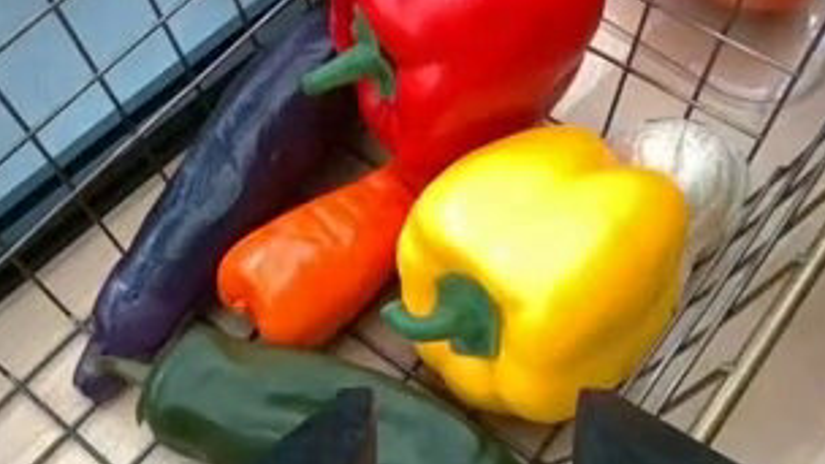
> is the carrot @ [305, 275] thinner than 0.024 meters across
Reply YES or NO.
NO.
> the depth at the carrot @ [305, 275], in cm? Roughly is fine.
I'd say 27 centimeters.
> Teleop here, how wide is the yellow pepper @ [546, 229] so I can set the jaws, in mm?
Roughly 81 millimeters.
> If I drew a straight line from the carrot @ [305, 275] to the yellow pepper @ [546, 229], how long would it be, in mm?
Just about 77 millimeters.
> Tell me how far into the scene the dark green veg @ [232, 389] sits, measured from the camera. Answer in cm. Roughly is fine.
25 centimeters or so.
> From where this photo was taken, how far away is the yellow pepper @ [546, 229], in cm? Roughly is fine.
Close to 23 centimeters.
